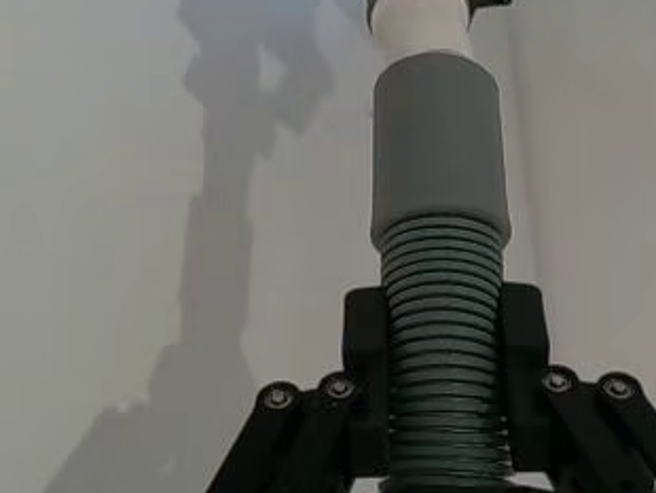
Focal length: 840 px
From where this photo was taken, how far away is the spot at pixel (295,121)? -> 46.0 centimeters
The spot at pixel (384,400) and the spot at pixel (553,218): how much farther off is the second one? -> 59.2 centimeters
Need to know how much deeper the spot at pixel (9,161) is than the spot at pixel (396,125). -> 8.6 centimeters
